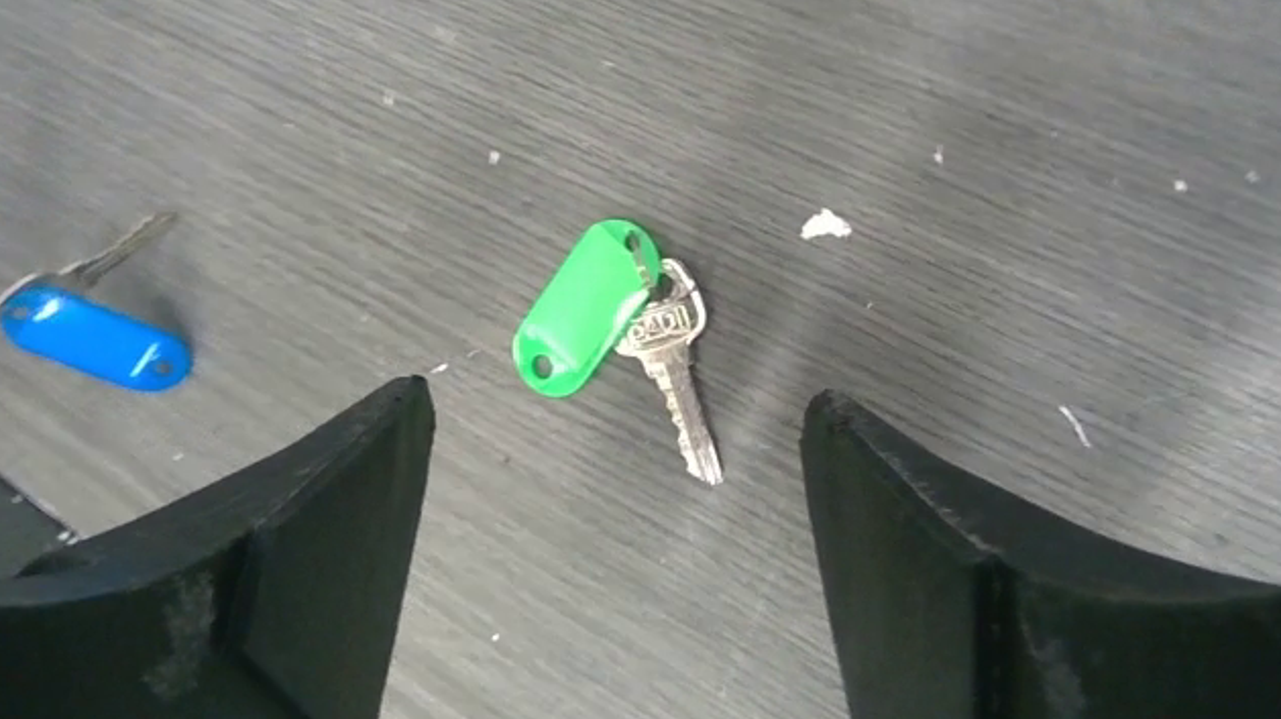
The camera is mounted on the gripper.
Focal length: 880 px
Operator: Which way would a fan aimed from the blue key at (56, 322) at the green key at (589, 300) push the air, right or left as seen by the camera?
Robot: Right.
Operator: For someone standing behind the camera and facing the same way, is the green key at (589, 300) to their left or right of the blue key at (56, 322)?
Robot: Right.
